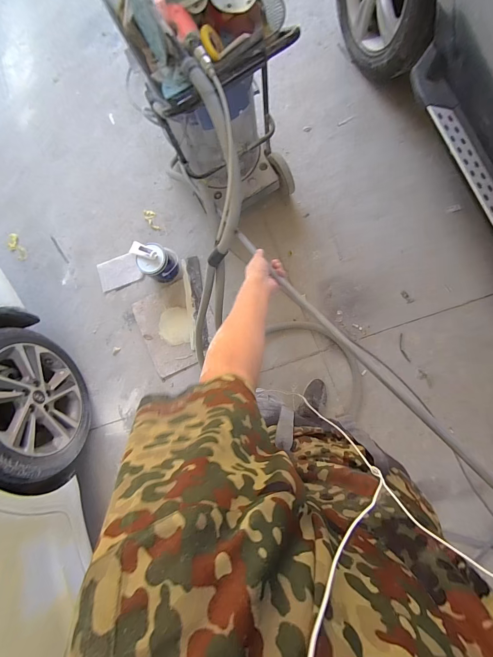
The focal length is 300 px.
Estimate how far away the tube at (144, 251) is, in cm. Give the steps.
Edges: (131, 246), (155, 256)
Actual span ~ 12.1 cm
Span in pixels = sqrt((155 - 131)**2 + (256 - 246)**2) = 26 px
Distance from the camera = focal length * actual span / span in pixels = 300 * 12.1 / 26 = 139.6 cm
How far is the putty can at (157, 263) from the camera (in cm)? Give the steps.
Edges: (136, 256), (177, 277)
Actual span ~ 22.1 cm
Span in pixels = sqrt((177 - 136)**2 + (277 - 256)**2) = 46 px
Distance from the camera = focal length * actual span / span in pixels = 300 * 22.1 / 46 = 144.1 cm
